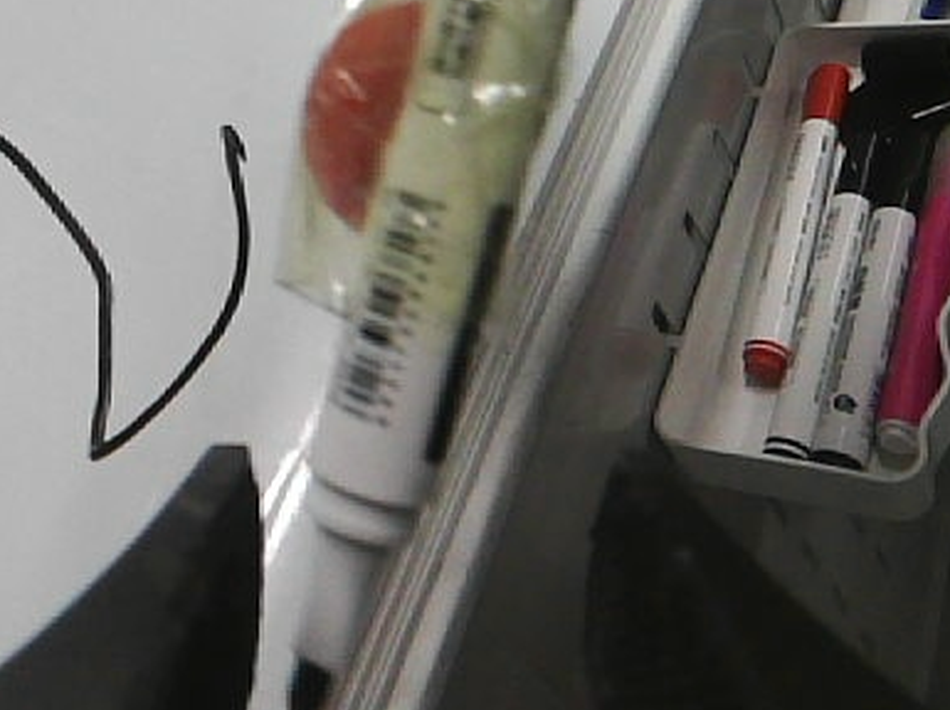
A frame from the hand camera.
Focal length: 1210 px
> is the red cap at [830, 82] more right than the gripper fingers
yes
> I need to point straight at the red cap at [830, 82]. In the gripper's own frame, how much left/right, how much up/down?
Right 164 millimeters, then down 58 millimeters.
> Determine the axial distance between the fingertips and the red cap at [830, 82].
Roughly 366 millimeters.
